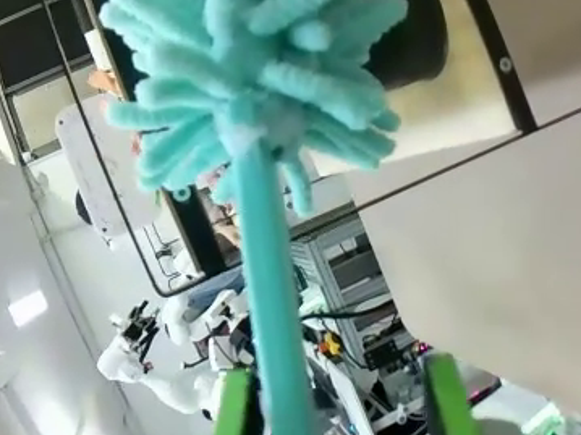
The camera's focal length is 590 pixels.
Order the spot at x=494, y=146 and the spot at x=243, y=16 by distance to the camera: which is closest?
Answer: spot at x=243, y=16
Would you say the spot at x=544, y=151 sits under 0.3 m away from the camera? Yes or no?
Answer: No
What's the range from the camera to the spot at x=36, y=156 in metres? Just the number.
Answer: 5.741
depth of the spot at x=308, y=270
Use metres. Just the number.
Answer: 2.576
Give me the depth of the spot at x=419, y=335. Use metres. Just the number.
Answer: 1.085
